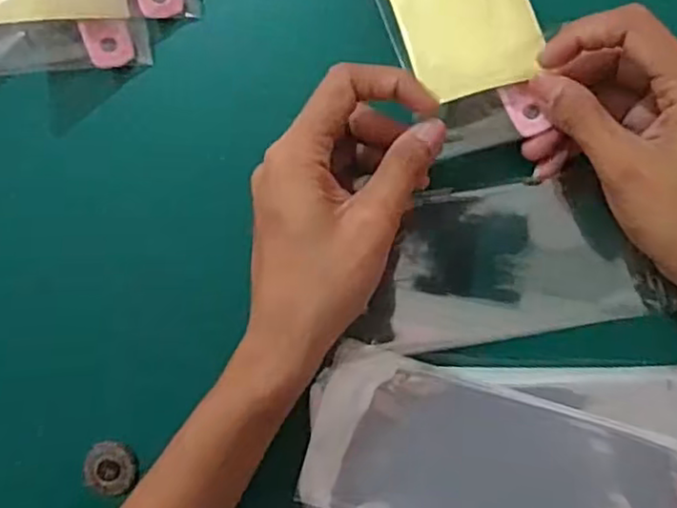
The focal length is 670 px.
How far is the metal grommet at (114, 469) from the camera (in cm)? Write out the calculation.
Edges: (82, 469), (139, 469)
Real size: about 2.7 cm
Size in pixels = 139 - 82 = 57 px
Depth = focal length * real size / size in pixels = 670 * 2.7 / 57 = 31.7 cm
